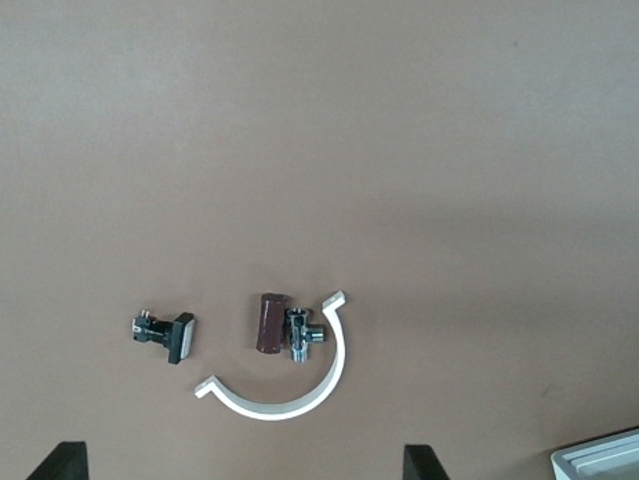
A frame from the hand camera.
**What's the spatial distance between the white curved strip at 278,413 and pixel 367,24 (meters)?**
Estimated: 0.421 m.

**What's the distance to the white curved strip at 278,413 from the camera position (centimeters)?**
Somewhere near 59.3 cm.

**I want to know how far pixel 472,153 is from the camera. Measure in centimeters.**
Somewhere near 57.1 cm.

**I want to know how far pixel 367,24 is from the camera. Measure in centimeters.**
That's 54.0 cm.

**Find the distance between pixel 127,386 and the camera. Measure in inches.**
23.4 in.

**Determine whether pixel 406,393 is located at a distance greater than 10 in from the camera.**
Yes.

